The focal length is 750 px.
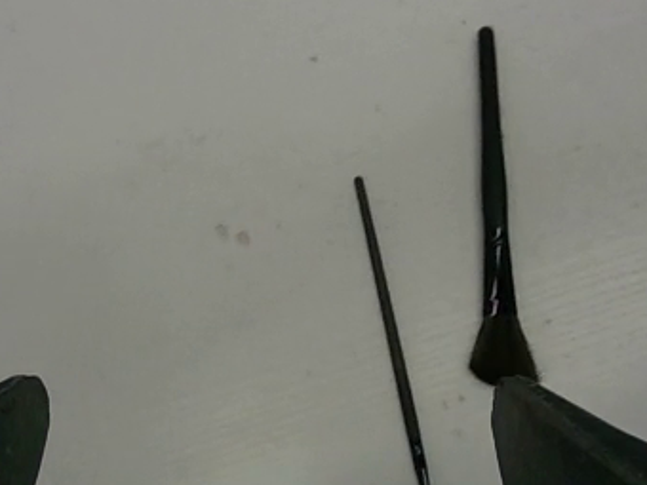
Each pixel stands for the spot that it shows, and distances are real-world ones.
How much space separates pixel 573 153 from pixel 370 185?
0.316ft

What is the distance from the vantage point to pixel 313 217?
361 millimetres

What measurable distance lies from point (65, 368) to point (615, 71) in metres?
0.300

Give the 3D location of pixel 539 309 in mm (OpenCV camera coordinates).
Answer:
(98, 31, 339)

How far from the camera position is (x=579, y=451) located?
0.338ft

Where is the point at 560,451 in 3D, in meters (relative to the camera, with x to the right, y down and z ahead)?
(0.036, 0.032, 0.111)

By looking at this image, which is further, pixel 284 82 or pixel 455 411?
pixel 284 82

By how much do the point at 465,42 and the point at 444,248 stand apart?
0.105 meters

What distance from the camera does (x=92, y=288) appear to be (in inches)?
14.28

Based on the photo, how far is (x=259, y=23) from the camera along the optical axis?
391 mm

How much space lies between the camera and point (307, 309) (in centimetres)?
35.0

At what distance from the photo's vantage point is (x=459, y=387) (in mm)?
333

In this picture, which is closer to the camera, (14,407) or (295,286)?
(14,407)

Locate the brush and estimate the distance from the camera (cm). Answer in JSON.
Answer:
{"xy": [495, 204], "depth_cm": 34.8}

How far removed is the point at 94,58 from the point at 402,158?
171 millimetres

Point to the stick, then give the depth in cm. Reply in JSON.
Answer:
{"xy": [392, 347], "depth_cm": 33.9}

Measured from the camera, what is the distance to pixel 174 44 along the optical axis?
0.393 meters

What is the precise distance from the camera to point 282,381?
13.46 inches

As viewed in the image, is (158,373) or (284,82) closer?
(158,373)
